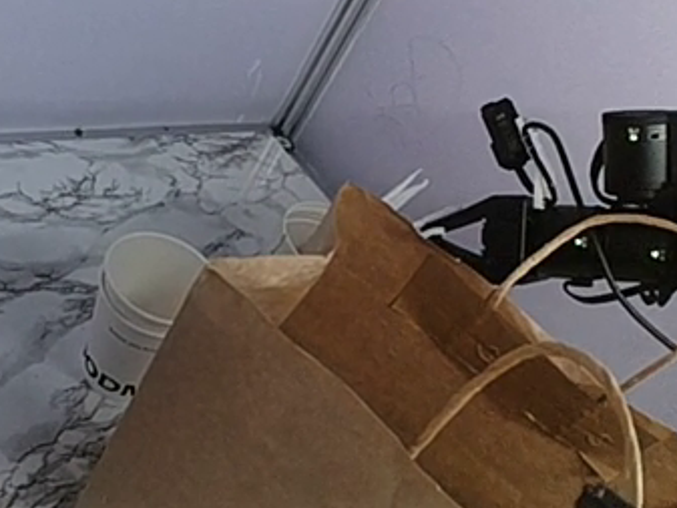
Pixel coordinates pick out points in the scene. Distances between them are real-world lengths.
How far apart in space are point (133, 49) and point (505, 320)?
59.2 cm

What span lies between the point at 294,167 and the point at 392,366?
59.9 centimetres

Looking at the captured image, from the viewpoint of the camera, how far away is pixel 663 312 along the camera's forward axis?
70.7cm

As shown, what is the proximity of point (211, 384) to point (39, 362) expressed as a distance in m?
0.33

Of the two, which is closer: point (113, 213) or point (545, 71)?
point (113, 213)

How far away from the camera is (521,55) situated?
2.545ft

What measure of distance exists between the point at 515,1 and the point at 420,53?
6.02 inches

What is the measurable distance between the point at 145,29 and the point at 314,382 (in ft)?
2.04

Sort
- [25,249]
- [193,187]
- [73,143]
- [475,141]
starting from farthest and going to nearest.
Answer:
[475,141], [193,187], [73,143], [25,249]

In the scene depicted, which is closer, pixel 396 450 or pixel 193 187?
pixel 396 450

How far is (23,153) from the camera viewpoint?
67.2cm

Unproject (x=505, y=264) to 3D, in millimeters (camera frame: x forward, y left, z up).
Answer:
(493, -123, -9)

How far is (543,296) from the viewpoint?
80.6cm

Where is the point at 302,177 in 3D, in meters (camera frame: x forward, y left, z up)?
(0.919, 0.049, 0.104)

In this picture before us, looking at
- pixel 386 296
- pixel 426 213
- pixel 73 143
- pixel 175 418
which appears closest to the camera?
pixel 175 418

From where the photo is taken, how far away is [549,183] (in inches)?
19.71

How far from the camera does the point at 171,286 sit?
49.5 centimetres

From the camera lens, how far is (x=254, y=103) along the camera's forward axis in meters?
0.96

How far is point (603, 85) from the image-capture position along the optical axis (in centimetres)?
71.6

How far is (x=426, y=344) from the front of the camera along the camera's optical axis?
0.35 m

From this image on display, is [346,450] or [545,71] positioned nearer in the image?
[346,450]

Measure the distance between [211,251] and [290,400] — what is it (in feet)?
1.65

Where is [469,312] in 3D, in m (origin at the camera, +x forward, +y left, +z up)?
(0.327, -0.064, -0.029)
